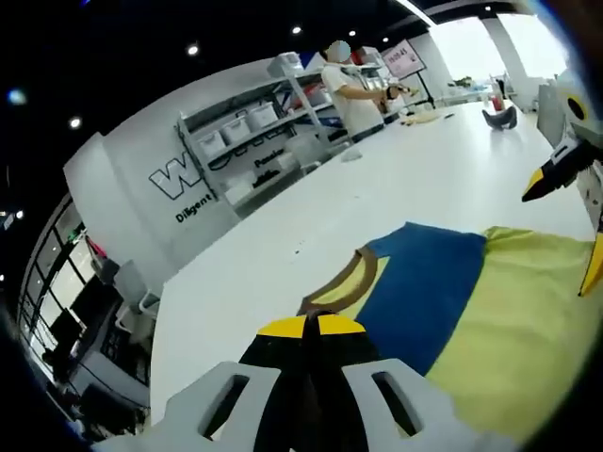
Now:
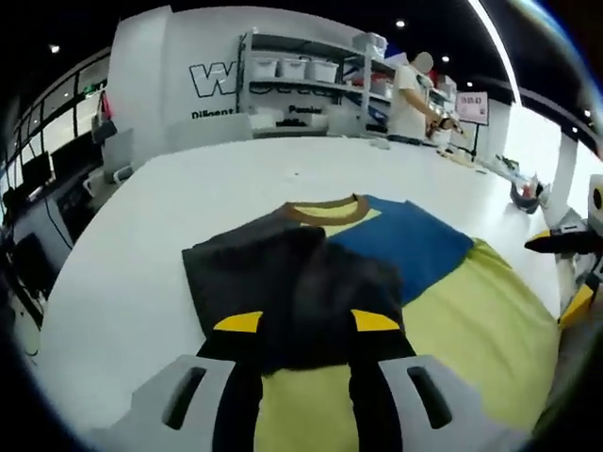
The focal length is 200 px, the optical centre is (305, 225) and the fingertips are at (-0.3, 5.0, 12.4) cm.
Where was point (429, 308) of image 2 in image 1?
[466, 343]
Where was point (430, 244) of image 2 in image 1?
[444, 265]
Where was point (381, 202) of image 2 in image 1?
[383, 243]
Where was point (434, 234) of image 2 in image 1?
[444, 248]
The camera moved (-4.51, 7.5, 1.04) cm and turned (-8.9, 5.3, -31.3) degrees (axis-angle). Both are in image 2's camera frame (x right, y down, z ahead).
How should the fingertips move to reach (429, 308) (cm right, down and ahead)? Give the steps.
Same point in image 1: (466, 343)
Lens distortion: large, but it mostly cancels out here
Without the rotation = (466, 343) rotated by (8.9, -5.3, 31.3) degrees = (362, 352)
Shift in x = 362 - 429 = -67 px
Pixels from centre = 362 - 305 = 57 px
Depth = (focal length * move right - pixels from centre * move ahead) / shift = (200 * (-4.51) - 57 * 1.04) / (-67) = (-902 - 59.28) / (-67) = -961.28 / (-67) = 14.3 cm
Right of the camera ≈ 11.0 cm
Down from the camera ≈ 7.4 cm
From the fingertips = (right, down, depth) - fingertips = (11.0, 7.4, 14.3) - (-0.3, 5.0, 12.4) = (11.3, 2.4, 1.9) cm
Is that point where the fingertips would close? no
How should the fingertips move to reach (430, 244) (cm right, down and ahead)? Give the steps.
Same point in image 1: (444, 265)
Lens distortion: too large to triangulate
Estimated depth ≈ 21.4 cm
Right of the camera ≈ 15.4 cm
Down from the camera ≈ 2.3 cm
From the fingertips = (right, down, depth) - fingertips = (15.4, 2.3, 21.4) - (-0.3, 5.0, 12.4) = (15.7, -2.7, 9.0) cm
Is that point where the fingertips would close? no
